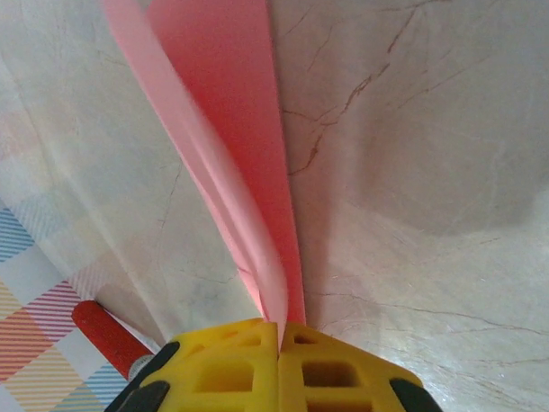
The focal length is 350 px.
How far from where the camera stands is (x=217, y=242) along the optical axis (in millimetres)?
175

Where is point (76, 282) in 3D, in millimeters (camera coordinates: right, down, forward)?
(-315, 122, 553)

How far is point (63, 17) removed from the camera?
157 millimetres

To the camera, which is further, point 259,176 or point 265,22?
point 259,176

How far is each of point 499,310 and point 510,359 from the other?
0.02 meters

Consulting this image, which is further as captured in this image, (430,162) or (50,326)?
(50,326)

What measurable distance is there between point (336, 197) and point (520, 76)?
5.6 centimetres

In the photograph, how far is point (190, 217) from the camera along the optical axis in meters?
0.18

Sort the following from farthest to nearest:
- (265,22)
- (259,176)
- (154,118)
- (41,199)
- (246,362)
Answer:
(41,199) → (154,118) → (259,176) → (265,22) → (246,362)

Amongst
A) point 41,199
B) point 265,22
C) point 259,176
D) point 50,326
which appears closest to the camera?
point 265,22

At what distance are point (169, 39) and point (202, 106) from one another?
0.02 meters

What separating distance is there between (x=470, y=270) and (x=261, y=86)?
7.6cm

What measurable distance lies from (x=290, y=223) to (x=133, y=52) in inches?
3.50

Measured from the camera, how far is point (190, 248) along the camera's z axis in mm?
200

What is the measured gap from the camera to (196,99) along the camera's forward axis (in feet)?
0.40

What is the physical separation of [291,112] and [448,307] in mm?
74

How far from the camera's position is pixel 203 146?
13.4 centimetres

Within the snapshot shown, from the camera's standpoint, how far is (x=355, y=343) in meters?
0.14

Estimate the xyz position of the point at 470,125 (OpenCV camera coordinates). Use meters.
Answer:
(0.041, -0.017, 0.074)

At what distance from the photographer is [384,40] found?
77mm

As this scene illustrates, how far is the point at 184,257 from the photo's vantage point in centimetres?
21.2

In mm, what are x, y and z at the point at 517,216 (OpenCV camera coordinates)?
(54, 2, 78)

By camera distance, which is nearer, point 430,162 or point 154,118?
point 430,162
